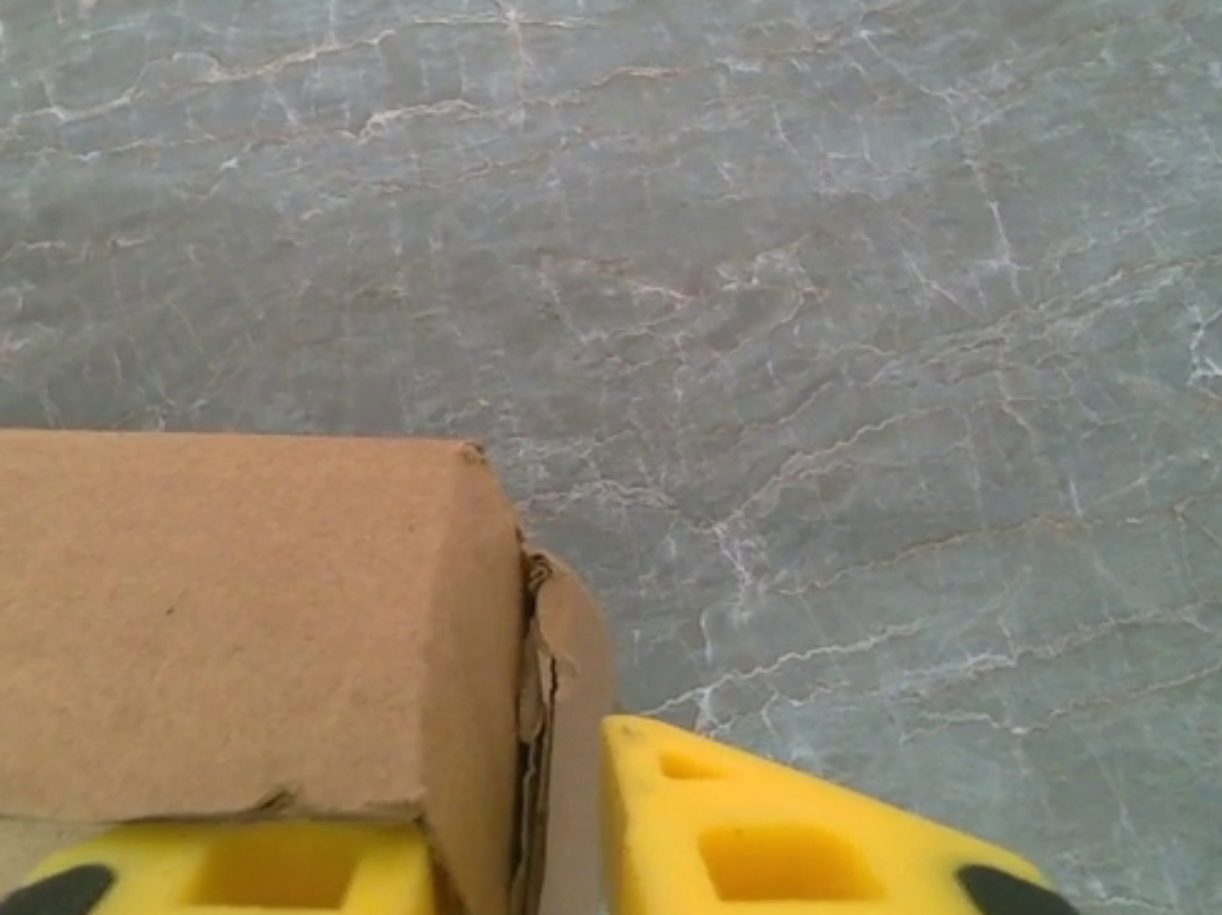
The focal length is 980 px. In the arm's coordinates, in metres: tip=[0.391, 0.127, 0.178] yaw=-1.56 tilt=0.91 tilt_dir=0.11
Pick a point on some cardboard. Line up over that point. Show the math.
Cardboard: at (28, 628)
Going straight down, the gripper lands at: (533, 761)
Error right in the picture ≈ -0.038 m
Error up in the picture ≈ 0.008 m
Picture right, in the arm's axes = (cos(yaw), sin(yaw)) = (cos(-1.56), sin(-1.56)) = (0.011, -1.000)
Picture up, in the arm's axes = (-sin(yaw), cos(yaw)) = (1.000, 0.011)
Move = error right × picture right + error up × picture up = -0.038 × (0.011, -1.000) + 0.008 × (1.000, 0.011) = (0.008, 0.038) m
Target = tip + move = (0.391, 0.127) + (0.008, 0.038) = (0.399, 0.165) m
Distance to move = √(0.008² + 0.038²) = 0.039 m
Lined up before moving (within 0.02 m)? 0.039 ≥ 0.02, so no
